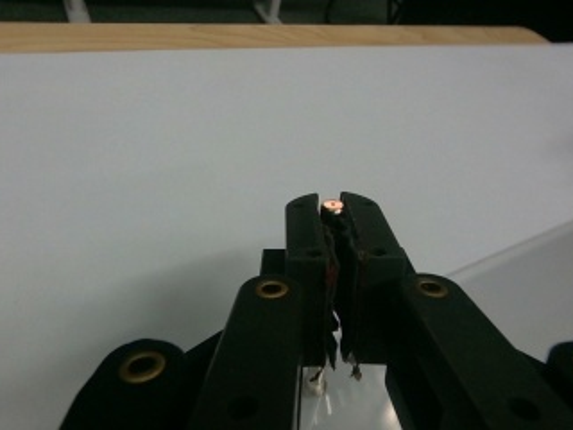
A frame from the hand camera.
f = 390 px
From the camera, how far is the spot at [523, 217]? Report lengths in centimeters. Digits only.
21.7
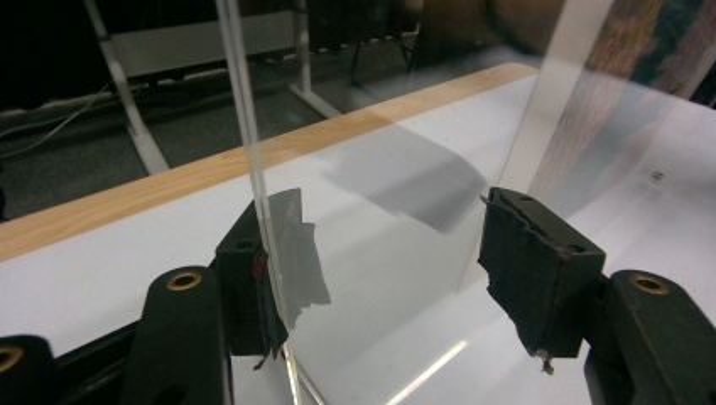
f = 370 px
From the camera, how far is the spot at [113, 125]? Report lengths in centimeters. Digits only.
155.2
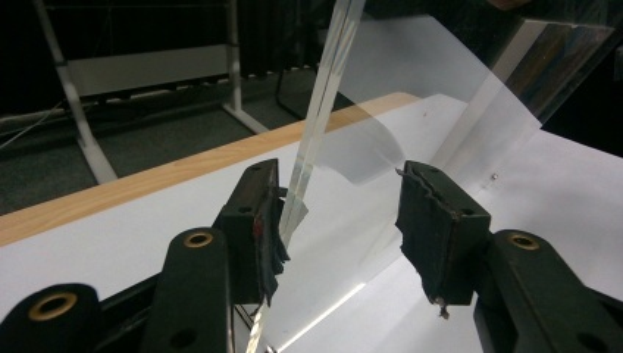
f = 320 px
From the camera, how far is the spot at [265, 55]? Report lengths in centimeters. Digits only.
231.1
